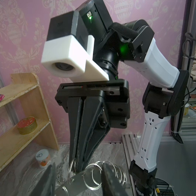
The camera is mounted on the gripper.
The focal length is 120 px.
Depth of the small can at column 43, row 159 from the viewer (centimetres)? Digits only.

64.1

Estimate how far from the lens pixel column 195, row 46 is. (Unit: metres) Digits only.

0.590

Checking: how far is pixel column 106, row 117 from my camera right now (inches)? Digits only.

6.7

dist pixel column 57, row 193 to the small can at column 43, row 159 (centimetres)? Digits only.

62.7

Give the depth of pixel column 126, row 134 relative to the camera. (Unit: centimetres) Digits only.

84.1

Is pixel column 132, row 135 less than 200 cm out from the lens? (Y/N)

Y

